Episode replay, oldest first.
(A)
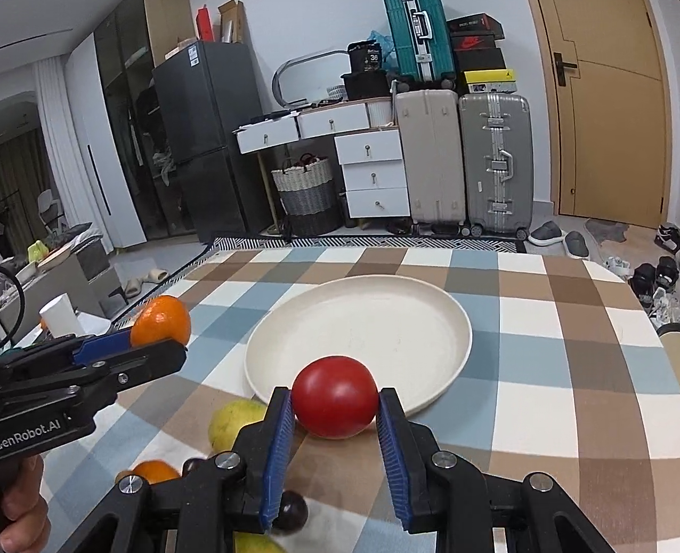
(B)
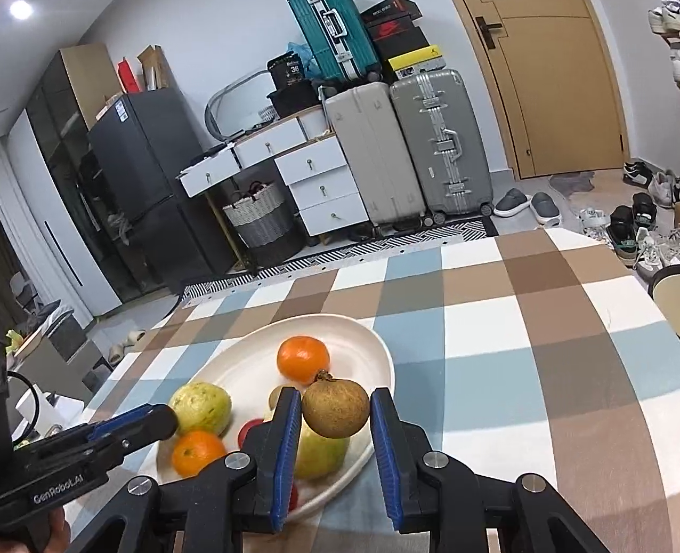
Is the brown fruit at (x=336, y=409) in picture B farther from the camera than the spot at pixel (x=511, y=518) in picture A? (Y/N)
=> Y
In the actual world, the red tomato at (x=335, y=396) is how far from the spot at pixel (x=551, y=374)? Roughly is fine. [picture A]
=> 0.23 meters
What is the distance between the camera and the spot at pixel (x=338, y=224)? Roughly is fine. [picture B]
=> 2.08 meters
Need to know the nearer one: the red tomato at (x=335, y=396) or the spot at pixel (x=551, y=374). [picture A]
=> the red tomato at (x=335, y=396)
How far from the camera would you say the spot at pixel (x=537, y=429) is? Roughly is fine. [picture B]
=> 0.16 meters
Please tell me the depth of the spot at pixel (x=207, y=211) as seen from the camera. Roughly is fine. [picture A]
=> 2.68 meters
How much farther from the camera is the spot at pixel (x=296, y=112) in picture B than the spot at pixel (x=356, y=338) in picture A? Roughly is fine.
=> 1.53 meters
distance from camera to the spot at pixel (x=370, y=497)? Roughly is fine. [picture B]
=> 0.16 meters
